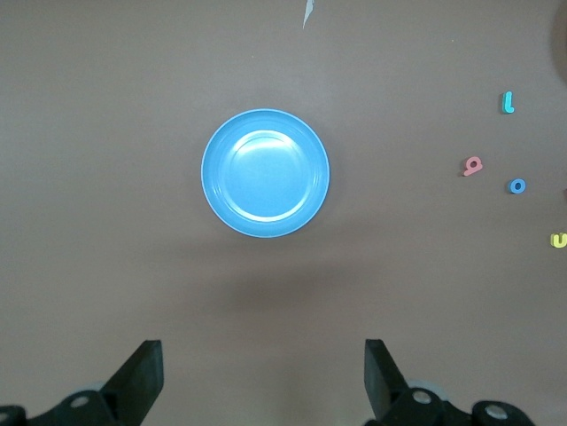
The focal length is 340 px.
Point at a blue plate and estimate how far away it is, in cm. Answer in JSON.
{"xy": [264, 168], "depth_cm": 54.1}
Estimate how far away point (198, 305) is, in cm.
58.4
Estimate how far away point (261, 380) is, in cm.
61.1
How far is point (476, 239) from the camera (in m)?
0.58
